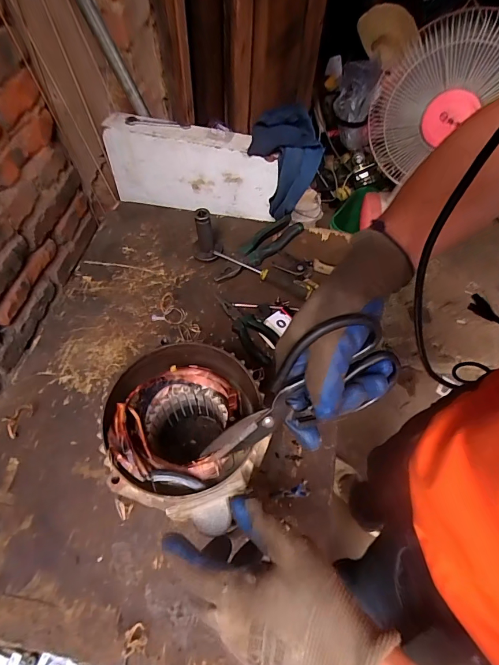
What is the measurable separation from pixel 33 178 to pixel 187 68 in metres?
0.42

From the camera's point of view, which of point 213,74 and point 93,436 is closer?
point 93,436

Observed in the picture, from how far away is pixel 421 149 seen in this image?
1.01 m

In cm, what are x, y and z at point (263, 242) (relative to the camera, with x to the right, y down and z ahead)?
(2.5, -16.3, 66.5)

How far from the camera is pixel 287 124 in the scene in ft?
2.04

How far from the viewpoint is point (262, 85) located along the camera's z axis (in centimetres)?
101.0

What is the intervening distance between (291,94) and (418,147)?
0.48 meters

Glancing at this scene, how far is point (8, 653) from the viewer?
1.278 ft

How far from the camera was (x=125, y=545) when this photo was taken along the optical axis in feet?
1.44

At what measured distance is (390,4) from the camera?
1895 millimetres

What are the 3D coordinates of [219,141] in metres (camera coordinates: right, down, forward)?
(-0.054, -0.342, 0.658)

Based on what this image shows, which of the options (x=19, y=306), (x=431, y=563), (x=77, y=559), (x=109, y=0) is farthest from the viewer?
(x=19, y=306)

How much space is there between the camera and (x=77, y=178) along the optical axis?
3.023 ft

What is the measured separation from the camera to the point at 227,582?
0.25 m

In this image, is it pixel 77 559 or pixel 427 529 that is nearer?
pixel 427 529

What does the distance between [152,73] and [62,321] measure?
2.019 ft

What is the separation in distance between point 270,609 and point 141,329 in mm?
435

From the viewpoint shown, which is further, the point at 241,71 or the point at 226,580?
the point at 241,71

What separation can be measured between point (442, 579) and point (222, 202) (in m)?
0.67

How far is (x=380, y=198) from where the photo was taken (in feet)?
4.35

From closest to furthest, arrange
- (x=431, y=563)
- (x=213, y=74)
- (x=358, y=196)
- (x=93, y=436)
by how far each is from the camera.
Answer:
(x=431, y=563), (x=93, y=436), (x=213, y=74), (x=358, y=196)

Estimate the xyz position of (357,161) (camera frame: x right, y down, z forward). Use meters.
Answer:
(0.529, -0.841, 1.802)

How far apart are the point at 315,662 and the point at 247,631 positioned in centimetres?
4.6
